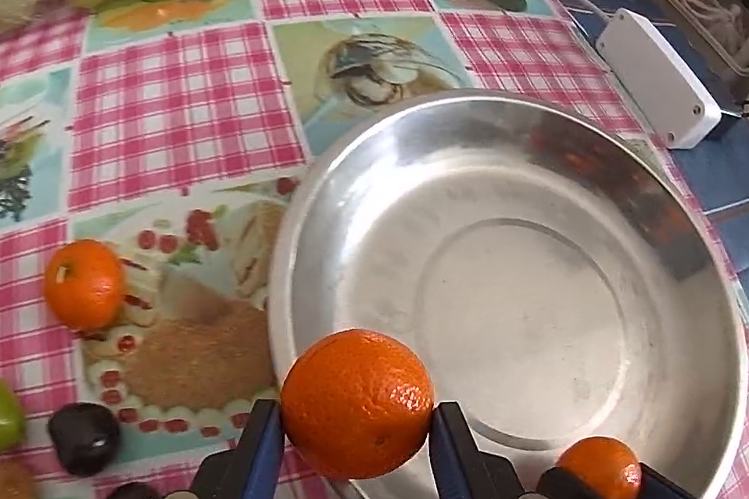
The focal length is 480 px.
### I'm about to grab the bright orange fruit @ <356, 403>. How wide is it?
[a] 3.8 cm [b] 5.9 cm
a

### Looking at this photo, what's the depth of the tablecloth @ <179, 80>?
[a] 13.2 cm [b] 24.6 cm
b

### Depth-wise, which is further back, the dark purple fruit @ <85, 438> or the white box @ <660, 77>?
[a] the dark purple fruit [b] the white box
b

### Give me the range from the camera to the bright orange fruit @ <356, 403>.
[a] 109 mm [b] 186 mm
a

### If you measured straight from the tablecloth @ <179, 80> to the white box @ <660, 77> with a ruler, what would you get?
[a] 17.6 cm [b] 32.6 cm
b

